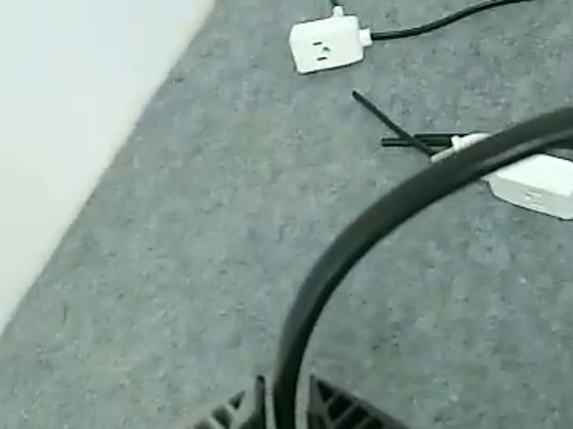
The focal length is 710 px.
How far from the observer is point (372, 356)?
0.31 metres

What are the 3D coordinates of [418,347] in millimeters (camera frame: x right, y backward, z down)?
(57, -303, 58)

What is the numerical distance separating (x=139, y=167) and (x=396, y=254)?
0.477 feet

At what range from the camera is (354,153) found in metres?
0.35

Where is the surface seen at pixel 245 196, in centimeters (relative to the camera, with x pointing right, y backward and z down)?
(-2.0, -35.7, -0.9)

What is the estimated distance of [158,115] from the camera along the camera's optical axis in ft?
1.29

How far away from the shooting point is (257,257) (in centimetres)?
34.0

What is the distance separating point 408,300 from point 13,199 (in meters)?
0.22

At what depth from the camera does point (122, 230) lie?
1.194 feet

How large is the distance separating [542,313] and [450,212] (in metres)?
0.06

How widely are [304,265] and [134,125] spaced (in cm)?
13.1

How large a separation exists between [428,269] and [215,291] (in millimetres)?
101

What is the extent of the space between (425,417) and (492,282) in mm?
67

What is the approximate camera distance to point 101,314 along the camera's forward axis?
34.6 cm

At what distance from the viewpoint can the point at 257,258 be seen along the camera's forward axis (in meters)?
0.34

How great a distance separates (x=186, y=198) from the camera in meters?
0.36

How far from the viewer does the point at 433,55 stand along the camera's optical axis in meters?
0.37

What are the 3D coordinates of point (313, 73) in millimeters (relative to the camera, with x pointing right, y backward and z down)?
(15, -380, -74)
